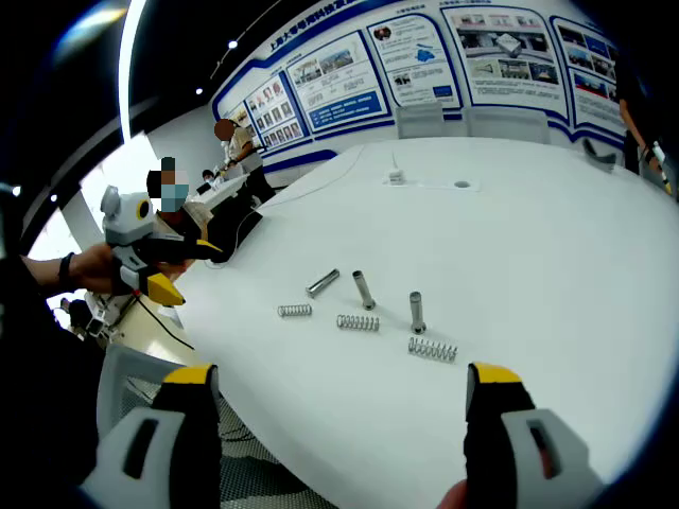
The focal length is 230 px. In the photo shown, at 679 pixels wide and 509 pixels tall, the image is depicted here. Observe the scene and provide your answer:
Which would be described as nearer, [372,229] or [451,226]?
[451,226]

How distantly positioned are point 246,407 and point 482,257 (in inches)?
14.72

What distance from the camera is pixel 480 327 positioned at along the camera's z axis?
0.672 ft

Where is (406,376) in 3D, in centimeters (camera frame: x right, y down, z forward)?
(6.3, 11.4, 19.6)

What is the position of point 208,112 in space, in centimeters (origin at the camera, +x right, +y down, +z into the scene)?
(-287.0, -317.8, 328.1)

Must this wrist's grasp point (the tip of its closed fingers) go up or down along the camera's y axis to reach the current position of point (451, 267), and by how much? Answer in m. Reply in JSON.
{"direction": "up", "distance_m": 0.055}

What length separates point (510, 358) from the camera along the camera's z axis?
162 mm

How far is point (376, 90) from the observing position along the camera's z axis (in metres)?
1.772

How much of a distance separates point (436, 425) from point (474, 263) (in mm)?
217

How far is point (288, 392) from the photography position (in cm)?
21.9

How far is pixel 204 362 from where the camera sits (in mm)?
288

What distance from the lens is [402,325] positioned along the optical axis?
0.245 m

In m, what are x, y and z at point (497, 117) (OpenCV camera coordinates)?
(0.679, -0.646, 0.654)

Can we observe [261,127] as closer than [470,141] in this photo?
No

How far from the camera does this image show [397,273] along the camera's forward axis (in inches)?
12.31

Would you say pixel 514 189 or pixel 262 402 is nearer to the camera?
pixel 262 402

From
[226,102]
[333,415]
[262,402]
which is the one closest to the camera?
[333,415]

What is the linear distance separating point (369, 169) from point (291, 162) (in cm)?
293.1

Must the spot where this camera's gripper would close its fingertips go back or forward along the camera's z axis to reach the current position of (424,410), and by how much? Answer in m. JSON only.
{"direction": "forward", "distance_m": 0.037}

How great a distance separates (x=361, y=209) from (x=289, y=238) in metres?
0.181

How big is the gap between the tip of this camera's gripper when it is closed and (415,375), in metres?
0.108

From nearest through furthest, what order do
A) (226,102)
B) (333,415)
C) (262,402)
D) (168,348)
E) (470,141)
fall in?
1. (333,415)
2. (262,402)
3. (470,141)
4. (168,348)
5. (226,102)

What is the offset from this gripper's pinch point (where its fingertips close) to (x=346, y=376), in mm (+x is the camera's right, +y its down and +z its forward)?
(-1, 61, 92)

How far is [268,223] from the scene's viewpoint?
633 millimetres

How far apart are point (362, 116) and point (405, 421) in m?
2.612

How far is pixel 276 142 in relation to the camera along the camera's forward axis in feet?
10.017

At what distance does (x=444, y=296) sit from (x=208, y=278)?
539 mm
